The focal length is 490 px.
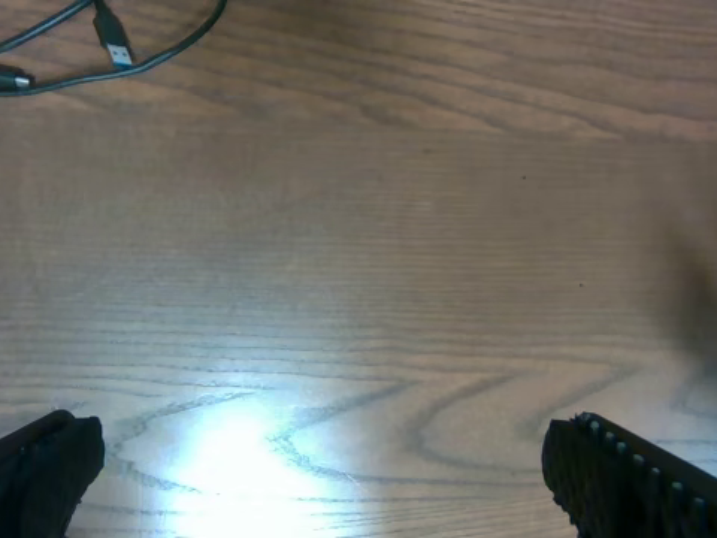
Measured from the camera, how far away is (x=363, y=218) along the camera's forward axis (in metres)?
0.333

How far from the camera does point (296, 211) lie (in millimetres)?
320

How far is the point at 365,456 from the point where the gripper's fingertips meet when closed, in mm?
273

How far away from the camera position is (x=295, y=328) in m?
0.327

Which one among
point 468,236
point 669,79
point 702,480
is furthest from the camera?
point 669,79

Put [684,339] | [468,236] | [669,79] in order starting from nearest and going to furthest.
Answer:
[468,236]
[669,79]
[684,339]

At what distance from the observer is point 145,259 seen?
0.973ft

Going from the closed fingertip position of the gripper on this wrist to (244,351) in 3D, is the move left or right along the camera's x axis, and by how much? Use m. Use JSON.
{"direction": "left", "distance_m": 0.069}

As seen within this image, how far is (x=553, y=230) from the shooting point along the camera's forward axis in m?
0.374

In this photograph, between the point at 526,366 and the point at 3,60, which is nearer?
the point at 3,60

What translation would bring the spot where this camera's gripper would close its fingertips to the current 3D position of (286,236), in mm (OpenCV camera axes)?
(-41, -55, 225)

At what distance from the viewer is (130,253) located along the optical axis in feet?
0.964

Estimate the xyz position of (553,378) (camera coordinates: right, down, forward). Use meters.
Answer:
(0.150, 0.085, 0.385)

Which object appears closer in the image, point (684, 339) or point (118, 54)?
point (118, 54)

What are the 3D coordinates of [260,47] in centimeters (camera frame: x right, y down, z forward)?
(-6.3, -14.2, 30.5)

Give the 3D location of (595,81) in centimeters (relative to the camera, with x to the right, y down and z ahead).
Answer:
(17.6, -14.0, 37.3)

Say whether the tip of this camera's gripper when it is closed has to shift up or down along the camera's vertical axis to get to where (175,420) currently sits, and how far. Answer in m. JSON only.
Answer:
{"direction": "down", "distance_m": 0.066}

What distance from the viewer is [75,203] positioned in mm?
283

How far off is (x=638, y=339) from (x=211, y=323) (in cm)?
33.5

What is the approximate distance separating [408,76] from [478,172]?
0.083 meters

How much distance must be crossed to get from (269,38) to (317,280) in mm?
159

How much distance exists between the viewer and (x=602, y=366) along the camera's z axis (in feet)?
1.301

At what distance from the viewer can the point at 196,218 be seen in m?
0.303

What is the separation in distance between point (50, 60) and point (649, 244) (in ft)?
1.454

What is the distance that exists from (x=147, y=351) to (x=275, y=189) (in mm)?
133

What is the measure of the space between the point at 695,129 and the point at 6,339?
1.705 feet

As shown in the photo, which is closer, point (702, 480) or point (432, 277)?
point (702, 480)
